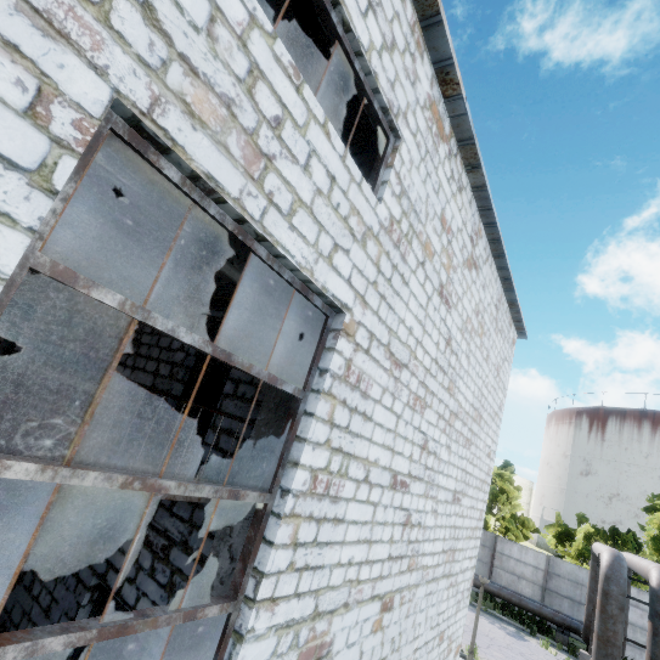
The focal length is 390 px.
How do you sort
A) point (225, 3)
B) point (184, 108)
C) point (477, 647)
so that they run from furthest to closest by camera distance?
point (477, 647), point (225, 3), point (184, 108)

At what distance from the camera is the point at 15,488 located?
7830mm

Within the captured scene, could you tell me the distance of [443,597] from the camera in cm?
900

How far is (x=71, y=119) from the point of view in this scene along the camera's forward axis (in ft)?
6.45

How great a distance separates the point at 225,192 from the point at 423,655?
9.77 m

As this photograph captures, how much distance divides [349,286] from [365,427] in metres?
1.88

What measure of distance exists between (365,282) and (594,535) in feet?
103

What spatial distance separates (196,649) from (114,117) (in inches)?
198

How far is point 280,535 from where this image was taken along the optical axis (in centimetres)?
380

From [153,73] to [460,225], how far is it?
20.5 ft

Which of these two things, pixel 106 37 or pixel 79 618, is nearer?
pixel 106 37

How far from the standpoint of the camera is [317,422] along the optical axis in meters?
4.15

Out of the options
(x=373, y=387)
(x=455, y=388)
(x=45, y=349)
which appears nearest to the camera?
(x=373, y=387)

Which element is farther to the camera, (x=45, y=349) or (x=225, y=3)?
(x=45, y=349)

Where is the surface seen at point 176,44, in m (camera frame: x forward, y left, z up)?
(2.41, 0.98, 1.82)

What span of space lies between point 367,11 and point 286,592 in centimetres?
616

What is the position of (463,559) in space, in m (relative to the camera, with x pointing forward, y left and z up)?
(10.32, -3.44, -5.94)

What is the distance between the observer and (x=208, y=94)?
2.64m

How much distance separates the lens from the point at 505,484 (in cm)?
2918

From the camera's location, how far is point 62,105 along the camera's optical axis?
193cm

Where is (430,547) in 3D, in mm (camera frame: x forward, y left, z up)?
(7882, -1991, -4321)

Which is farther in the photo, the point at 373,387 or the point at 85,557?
the point at 85,557

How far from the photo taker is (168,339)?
285 inches
